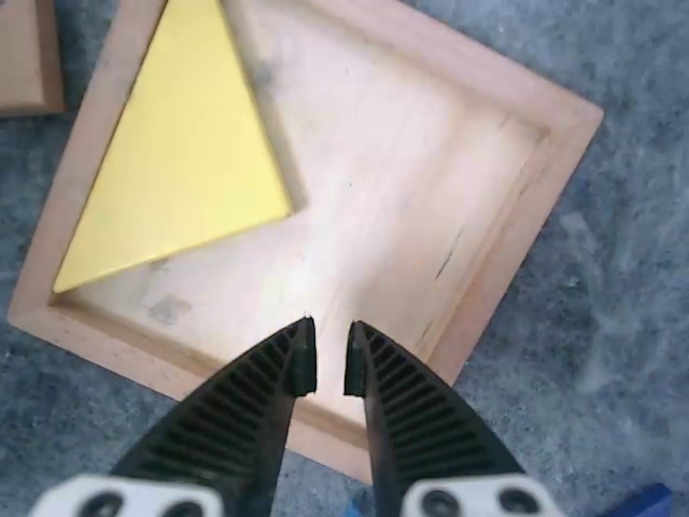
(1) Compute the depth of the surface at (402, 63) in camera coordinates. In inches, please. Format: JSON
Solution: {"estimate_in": 5.1}
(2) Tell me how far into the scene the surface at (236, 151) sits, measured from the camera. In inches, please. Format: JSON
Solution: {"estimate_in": 5.0}
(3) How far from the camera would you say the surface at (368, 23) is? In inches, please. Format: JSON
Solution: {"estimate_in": 4.9}
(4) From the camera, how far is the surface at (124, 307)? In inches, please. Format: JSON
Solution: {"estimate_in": 5.6}
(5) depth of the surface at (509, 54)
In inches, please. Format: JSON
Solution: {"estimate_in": 5.2}
